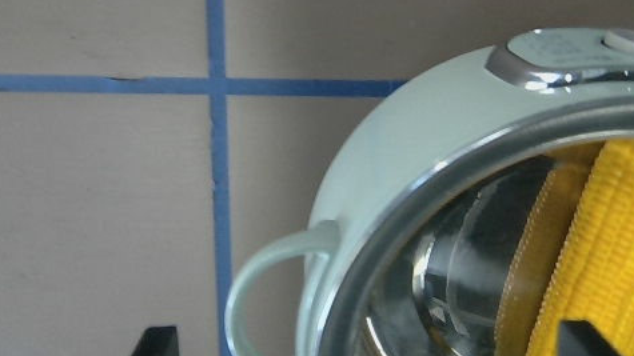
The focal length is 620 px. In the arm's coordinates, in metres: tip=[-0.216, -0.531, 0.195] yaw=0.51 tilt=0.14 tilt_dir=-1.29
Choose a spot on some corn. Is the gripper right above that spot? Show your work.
Corn: at (617, 247)
Spot straight below the gripper: (354, 226)
Offset right in the image ≈ 0.113 m
Offset up in the image ≈ -0.025 m
Image right, in the arm's axes = (cos(yaw), sin(yaw)) = (cos(0.51), sin(0.51)) = (0.873, 0.488)
Image up, in the arm's axes = (-sin(yaw), cos(yaw)) = (-0.488, 0.873)
Move = offset right × image right + offset up × image up = 0.113 × (0.873, 0.488) + (-0.025) × (-0.488, 0.873) = (0.111, 0.033) m
Target = tip + move = (-0.216, -0.531) + (0.111, 0.033) = (-0.105, -0.498) m
Length of the move = √(0.111² + 0.033²) = 0.116 m
Lined up (within 0.02 m)? 0.116 ≥ 0.02, so no
